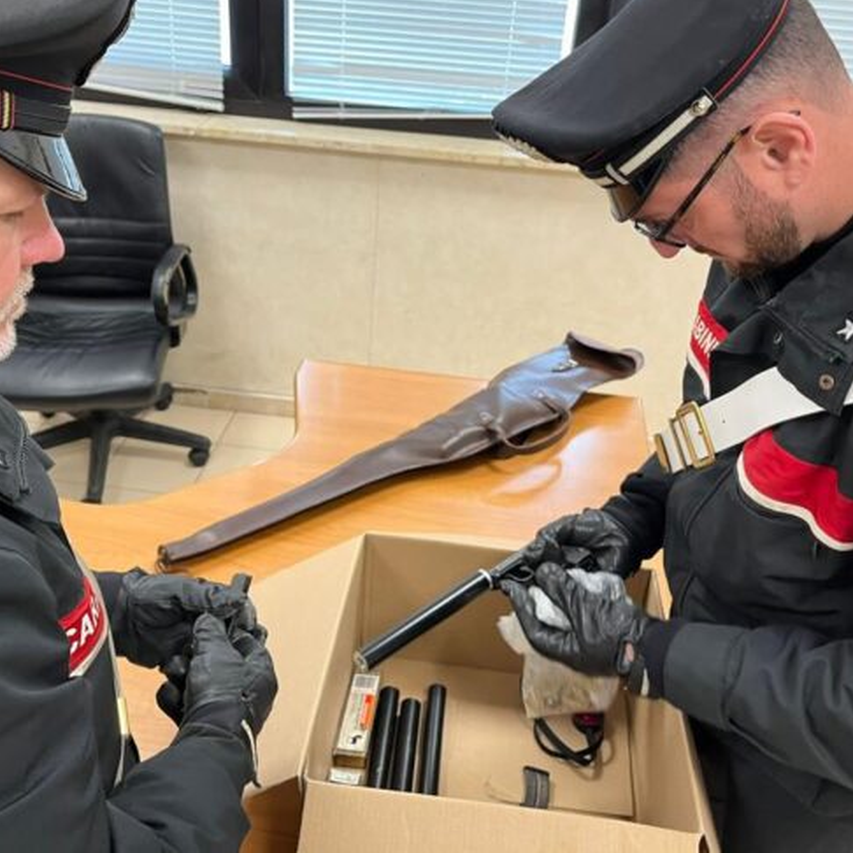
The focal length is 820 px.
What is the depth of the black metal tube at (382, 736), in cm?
111.2
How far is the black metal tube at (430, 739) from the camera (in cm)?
113.4
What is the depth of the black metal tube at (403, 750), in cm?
111.3
